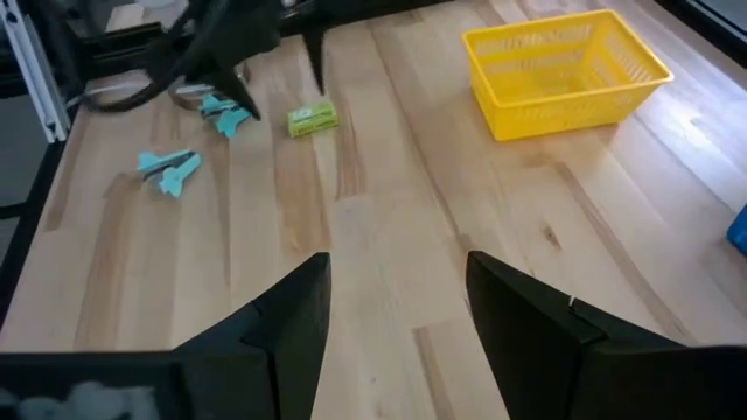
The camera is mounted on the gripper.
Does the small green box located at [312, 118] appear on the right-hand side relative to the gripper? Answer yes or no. no
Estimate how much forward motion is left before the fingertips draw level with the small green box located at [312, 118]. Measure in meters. Roughly 0.303 m ahead of the tips.
